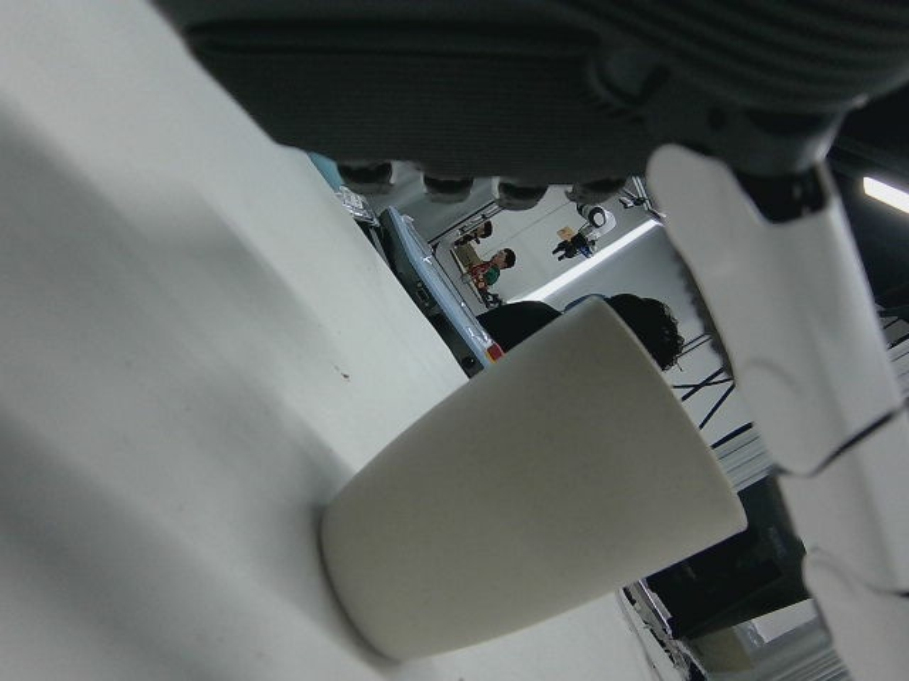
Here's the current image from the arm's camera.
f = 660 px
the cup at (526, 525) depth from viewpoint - 0.158 m.
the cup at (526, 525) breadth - 0.064 m.
